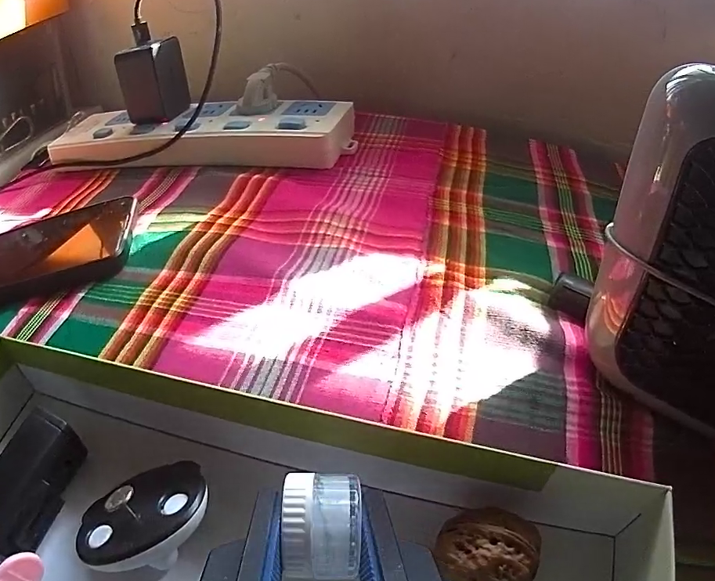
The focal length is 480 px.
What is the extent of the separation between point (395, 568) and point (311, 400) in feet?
0.32

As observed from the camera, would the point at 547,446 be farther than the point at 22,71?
No

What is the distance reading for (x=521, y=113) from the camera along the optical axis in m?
0.39

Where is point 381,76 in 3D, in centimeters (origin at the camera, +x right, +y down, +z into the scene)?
(2.5, -19.7, 41.1)

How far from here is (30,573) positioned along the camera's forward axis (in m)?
0.09

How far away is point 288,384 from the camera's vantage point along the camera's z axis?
0.18 metres

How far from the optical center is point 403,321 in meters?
0.20

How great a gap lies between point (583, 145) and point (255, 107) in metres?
0.27

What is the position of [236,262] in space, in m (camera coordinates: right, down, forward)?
(-0.058, -0.015, 0.232)

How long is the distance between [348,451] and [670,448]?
0.431ft

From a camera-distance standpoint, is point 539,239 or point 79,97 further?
point 79,97

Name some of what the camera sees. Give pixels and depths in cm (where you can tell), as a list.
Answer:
- white power strip (208, 133): 31.9 cm
- black charger (151, 78): 31.6 cm
- black round disc (142, 513): 11.5 cm
- brown walnut (489, 552): 10.6 cm
- black rectangular block (24, 481): 11.7 cm
- small clear jar (330, 525)

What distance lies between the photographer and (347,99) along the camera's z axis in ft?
1.42

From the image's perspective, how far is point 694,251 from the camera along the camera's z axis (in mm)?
125

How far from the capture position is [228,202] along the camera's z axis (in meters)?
0.29

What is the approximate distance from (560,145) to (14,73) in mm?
553

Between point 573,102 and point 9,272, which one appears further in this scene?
point 573,102

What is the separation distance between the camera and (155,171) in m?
0.33
